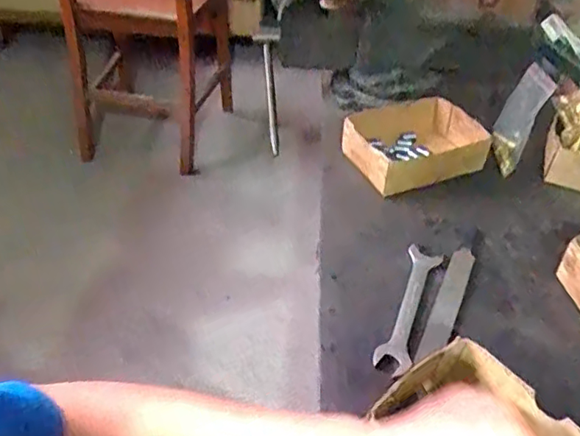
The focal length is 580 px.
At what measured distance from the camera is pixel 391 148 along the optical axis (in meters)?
0.797

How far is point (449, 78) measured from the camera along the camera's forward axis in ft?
2.915

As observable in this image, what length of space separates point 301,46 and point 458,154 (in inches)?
13.20

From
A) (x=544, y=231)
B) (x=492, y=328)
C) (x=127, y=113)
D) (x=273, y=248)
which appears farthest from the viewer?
(x=127, y=113)

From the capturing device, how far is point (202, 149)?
7.268 ft

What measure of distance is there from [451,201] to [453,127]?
131 millimetres

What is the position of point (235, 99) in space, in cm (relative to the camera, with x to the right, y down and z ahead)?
(-22.6, -48.9, 237.1)

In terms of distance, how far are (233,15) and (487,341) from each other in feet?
5.894

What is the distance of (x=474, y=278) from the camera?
61.9 centimetres

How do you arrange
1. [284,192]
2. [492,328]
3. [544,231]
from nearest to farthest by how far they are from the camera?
[492,328], [544,231], [284,192]

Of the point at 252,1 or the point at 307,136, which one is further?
the point at 252,1

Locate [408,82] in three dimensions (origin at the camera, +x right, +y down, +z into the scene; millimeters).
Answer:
(182, -207, 883)

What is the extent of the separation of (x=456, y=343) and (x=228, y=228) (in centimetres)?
134.7

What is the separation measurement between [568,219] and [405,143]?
23.1 cm

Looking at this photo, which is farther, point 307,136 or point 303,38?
point 307,136

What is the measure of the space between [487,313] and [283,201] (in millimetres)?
1204

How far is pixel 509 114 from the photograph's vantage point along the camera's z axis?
2.640 ft

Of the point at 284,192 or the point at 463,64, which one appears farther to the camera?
the point at 284,192

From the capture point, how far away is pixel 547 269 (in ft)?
2.137

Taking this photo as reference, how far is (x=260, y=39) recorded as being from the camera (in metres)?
0.904

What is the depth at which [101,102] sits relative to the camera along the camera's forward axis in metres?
1.992

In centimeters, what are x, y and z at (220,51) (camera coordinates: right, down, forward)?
(-27.4, -65.4, 227.2)

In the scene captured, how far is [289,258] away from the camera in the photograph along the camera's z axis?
5.164 ft
